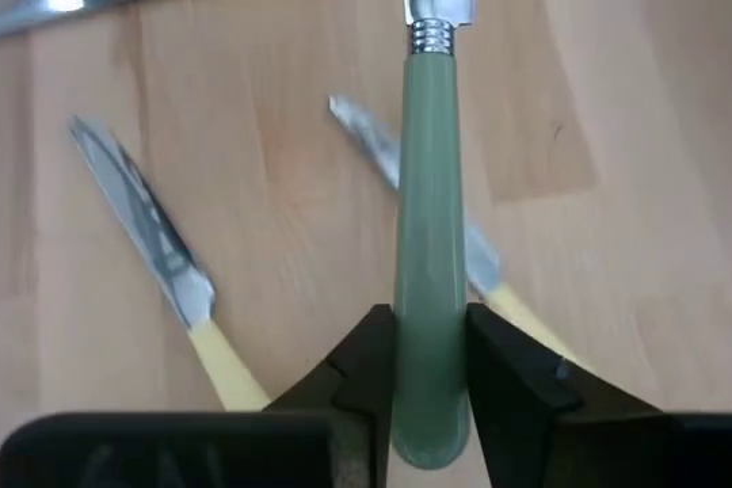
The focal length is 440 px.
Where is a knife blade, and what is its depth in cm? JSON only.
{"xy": [183, 279], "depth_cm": 16.8}
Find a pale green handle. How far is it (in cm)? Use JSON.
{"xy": [430, 400], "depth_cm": 9.2}
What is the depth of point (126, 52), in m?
0.190
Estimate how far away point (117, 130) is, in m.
0.182
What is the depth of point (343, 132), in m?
0.185
